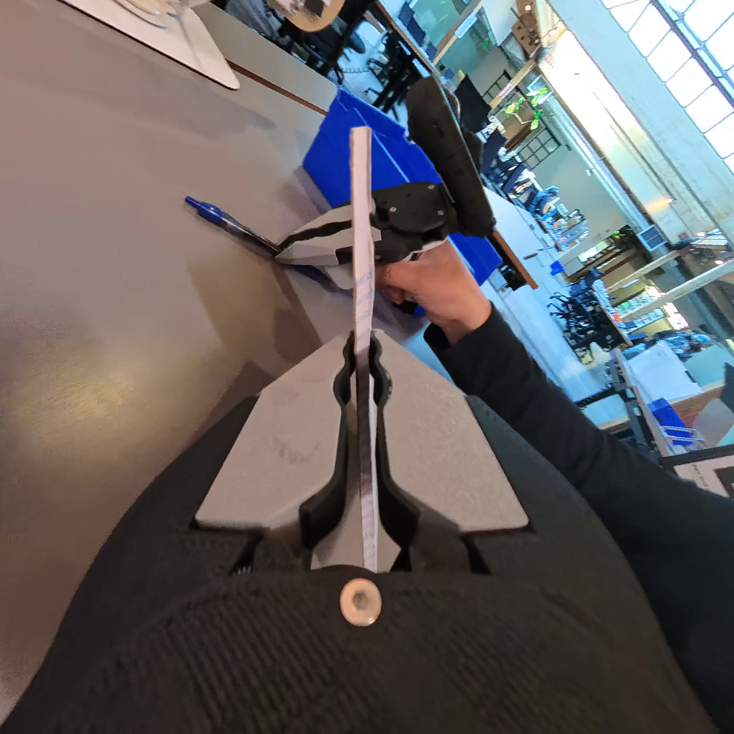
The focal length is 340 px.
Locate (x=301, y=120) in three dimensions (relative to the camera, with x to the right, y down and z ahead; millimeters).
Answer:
(-107, -406, 558)

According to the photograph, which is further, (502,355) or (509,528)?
(502,355)

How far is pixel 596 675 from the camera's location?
4.4 cm

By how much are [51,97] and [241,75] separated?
335mm

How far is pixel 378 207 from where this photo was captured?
0.310 meters

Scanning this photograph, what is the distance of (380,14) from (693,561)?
4211mm

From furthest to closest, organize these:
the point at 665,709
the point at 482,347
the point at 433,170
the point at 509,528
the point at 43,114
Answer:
the point at 433,170 > the point at 482,347 > the point at 43,114 > the point at 509,528 > the point at 665,709

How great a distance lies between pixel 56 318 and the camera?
0.176 meters

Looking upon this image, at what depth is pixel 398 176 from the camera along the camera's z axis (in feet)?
1.332

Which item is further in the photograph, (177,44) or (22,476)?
(177,44)

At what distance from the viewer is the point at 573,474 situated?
39.1 centimetres

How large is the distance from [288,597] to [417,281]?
0.970 feet

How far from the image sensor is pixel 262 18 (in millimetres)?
3054

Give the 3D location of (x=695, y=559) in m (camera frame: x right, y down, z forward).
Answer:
(0.334, 0.195, 0.353)

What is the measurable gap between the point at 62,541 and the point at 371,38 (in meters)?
6.333

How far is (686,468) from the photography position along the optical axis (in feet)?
2.910

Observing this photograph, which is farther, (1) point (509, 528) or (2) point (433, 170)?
(2) point (433, 170)

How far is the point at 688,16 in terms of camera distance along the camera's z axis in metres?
4.671

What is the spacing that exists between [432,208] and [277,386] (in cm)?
24.7

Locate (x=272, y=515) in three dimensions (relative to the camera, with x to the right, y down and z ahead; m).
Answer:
(-0.018, 0.028, 0.066)

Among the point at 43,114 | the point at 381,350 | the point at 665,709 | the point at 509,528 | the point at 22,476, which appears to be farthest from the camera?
the point at 43,114

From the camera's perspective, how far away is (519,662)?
4.5 centimetres
